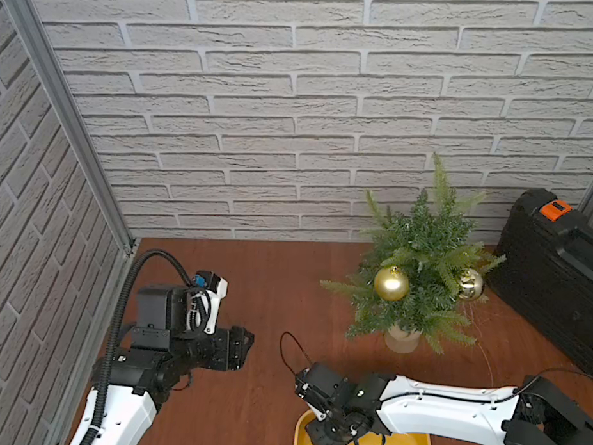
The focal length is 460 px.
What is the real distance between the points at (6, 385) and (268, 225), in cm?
67.5
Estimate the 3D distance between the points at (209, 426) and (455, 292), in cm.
54.2
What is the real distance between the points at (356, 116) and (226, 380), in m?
0.629
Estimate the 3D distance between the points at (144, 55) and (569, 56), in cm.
81.9
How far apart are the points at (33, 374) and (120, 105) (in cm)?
56.9
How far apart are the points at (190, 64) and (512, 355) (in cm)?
89.9
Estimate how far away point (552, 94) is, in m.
0.958
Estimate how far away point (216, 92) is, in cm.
95.1
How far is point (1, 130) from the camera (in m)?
0.782
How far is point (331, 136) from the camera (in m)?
1.034
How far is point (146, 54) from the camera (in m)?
0.892
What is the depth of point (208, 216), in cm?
121.0
